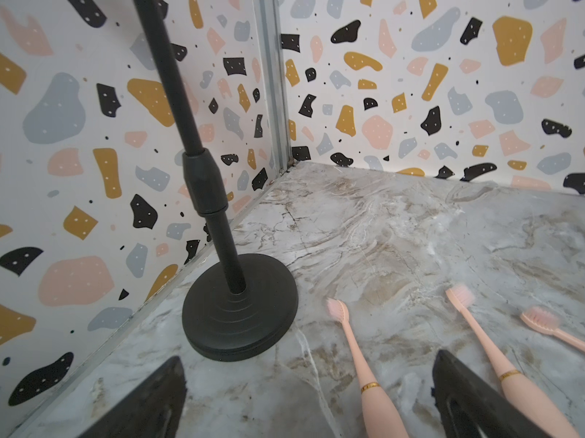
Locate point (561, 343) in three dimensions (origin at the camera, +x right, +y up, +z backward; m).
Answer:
(0.222, -0.096, -0.187)

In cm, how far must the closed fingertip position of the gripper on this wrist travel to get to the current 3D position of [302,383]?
11.6

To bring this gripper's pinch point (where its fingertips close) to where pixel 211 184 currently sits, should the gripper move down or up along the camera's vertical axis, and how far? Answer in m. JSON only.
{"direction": "up", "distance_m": 0.076}

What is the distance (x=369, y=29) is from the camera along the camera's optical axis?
1.293ft

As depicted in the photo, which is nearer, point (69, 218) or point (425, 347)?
point (425, 347)

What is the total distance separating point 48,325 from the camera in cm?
24.5

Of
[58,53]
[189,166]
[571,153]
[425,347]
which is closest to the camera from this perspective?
[189,166]

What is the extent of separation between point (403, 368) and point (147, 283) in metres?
0.314

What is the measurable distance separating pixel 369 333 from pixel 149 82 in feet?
1.149

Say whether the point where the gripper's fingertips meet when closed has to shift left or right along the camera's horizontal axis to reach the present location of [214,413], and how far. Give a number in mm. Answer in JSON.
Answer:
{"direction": "left", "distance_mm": 62}

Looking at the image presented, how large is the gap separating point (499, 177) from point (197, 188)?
49.2 centimetres

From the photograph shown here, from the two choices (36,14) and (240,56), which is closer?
(36,14)

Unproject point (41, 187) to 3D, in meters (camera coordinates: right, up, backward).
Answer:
(-0.222, 0.026, -0.231)

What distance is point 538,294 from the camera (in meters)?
0.225

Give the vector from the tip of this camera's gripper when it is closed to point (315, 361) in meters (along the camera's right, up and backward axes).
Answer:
(0.015, -0.058, -0.107)

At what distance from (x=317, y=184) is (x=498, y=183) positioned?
318 mm

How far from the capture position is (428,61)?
381mm

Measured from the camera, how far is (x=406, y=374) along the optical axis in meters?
0.184

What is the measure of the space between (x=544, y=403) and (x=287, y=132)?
1.672 feet

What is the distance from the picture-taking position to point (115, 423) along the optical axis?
0.065 metres

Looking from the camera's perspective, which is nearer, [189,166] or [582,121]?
[189,166]

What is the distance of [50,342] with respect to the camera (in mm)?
247

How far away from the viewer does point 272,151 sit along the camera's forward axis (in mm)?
543

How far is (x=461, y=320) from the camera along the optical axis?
8.39 inches

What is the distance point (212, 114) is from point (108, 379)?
0.330 m

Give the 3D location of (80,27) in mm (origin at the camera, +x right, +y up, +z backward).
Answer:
(-192, 164, -241)

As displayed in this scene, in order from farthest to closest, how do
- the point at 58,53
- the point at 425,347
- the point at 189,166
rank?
1. the point at 58,53
2. the point at 425,347
3. the point at 189,166
